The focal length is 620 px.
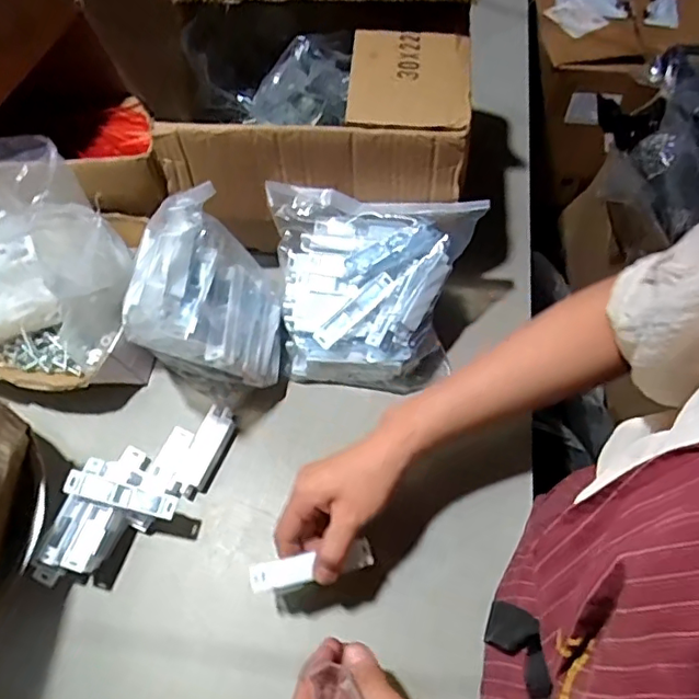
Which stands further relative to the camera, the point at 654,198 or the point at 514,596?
the point at 654,198

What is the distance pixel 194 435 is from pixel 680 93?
2.568ft

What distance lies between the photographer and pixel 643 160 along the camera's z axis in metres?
0.737

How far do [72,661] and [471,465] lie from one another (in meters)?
0.412

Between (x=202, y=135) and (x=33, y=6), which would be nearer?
(x=202, y=135)

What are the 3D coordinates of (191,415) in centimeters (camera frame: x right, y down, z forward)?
(-16.3, 6.8, 63.5)

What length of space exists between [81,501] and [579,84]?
0.975 m

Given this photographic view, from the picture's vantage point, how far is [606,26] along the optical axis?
3.456 feet

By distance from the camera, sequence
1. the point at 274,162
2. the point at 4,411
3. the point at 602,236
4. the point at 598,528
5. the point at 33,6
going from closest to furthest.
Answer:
the point at 598,528 → the point at 4,411 → the point at 274,162 → the point at 33,6 → the point at 602,236

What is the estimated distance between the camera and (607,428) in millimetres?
942

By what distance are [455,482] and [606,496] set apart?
13.27 inches

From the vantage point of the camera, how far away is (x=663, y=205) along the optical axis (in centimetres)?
72.5

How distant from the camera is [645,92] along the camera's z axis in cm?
89.4

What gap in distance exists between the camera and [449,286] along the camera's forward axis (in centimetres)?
68.6

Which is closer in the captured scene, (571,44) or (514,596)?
(514,596)

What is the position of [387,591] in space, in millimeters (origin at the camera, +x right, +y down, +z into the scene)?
(34, 215, 549)

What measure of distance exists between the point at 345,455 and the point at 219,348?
0.153 metres

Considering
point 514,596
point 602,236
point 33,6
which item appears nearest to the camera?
point 514,596

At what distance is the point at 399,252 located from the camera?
0.592 m

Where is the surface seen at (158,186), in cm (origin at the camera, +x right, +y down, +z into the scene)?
(-20.3, -17.3, 65.5)

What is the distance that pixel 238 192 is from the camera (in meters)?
0.614

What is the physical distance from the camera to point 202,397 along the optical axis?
0.637m

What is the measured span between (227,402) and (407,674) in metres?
0.302
